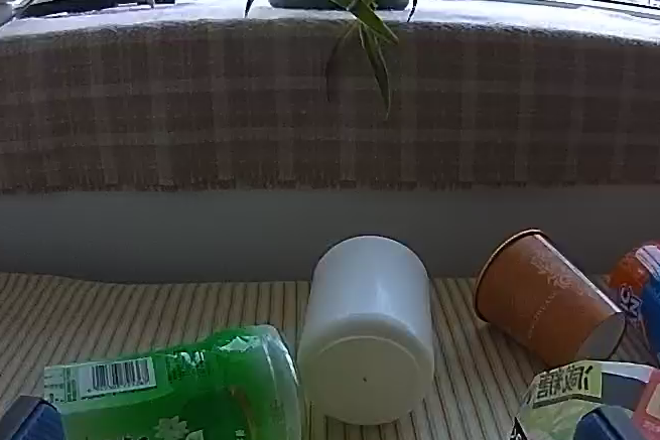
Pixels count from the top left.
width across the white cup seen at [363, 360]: 6.8 centimeters
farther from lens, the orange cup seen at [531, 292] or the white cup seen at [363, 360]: the orange cup
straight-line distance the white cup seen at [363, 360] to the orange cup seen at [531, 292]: 12.7 centimeters
